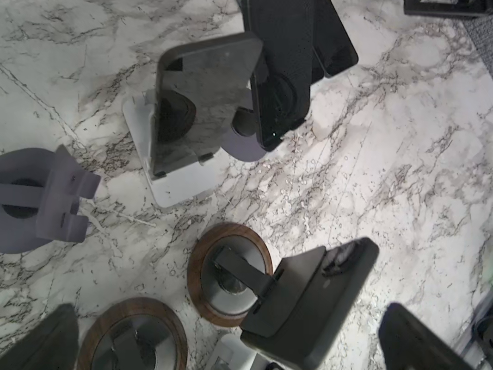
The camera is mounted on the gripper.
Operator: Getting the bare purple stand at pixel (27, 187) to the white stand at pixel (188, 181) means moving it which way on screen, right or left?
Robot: right
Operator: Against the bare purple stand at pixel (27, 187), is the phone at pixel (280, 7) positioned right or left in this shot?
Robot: right
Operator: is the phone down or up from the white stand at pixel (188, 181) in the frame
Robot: up
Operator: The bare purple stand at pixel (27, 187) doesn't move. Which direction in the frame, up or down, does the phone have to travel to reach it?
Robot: down
